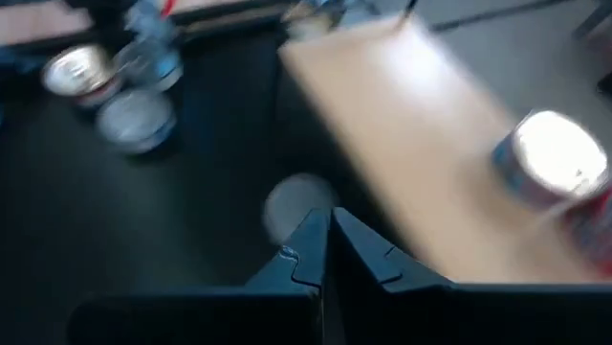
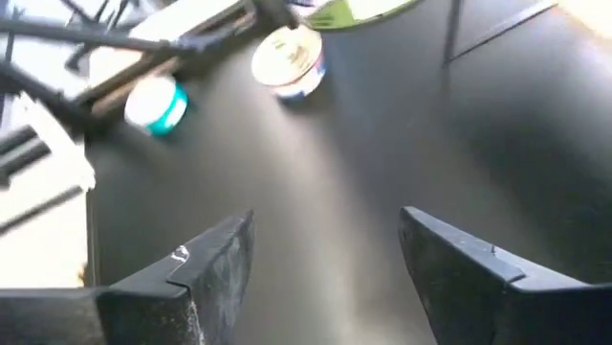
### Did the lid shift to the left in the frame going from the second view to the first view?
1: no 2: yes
2

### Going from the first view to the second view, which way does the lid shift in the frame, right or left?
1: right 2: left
1

